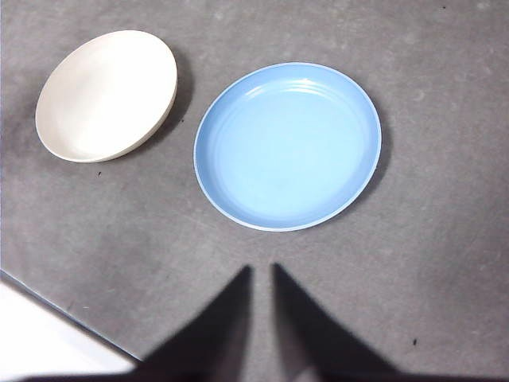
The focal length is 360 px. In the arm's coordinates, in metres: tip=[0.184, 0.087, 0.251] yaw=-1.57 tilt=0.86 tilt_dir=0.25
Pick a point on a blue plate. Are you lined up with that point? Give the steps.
Blue plate: at (289, 141)
Where the gripper would land if lowered vertically: (329, 331)
Error right in the image ≈ -0.027 m
Error up in the image ≈ 0.198 m
Image right, in the arm's axes = (cos(yaw), sin(yaw)) = (cos(-1.57), sin(-1.57)) = (0.001, -1.000)
Image up, in the arm's axes = (-sin(yaw), cos(yaw)) = (1.000, 0.001)
Move = error right · image right + error up · image up = -0.027 · (0.001, -1.000) + 0.198 · (1.000, 0.001) = (0.198, 0.027) m
Target = tip + move = (0.184, 0.087) + (0.198, 0.027) = (0.382, 0.114) m
Length of the move = √(0.198² + 0.027²) = 0.200 m
Lined up (within 0.02 m)? 0.200 ≥ 0.02, so no
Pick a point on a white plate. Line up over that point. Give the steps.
White plate: at (106, 99)
Where the gripper would land if lowered vertically: (329, 331)
Error right in the image ≈ -0.273 m
Error up in the image ≈ 0.297 m
Image right, in the arm's axes = (cos(yaw), sin(yaw)) = (cos(-1.57), sin(-1.57)) = (0.001, -1.000)
Image up, in the arm's axes = (-sin(yaw), cos(yaw)) = (1.000, 0.001)
Move = error right · image right + error up · image up = -0.273 · (0.001, -1.000) + 0.297 · (1.000, 0.001) = (0.297, 0.273) m
Target = tip + move = (0.184, 0.087) + (0.297, 0.273) = (0.481, 0.360) m
Length of the move = √(0.297² + 0.273²) = 0.403 m
Lined up to begin with (within 0.02 m)? 0.403 ≥ 0.02, so no
